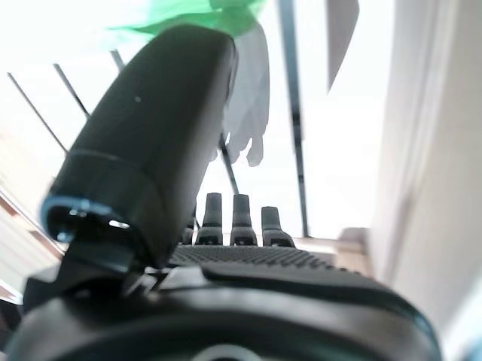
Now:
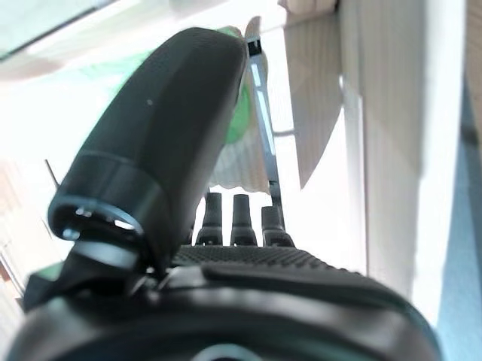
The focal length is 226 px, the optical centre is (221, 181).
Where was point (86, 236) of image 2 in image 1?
on the gripper
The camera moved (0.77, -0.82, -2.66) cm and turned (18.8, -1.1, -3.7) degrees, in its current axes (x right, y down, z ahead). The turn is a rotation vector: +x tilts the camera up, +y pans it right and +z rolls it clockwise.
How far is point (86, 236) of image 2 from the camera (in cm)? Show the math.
In image 1: it moves with the camera, so can't triangulate
Depth by eye: about 4.8 cm
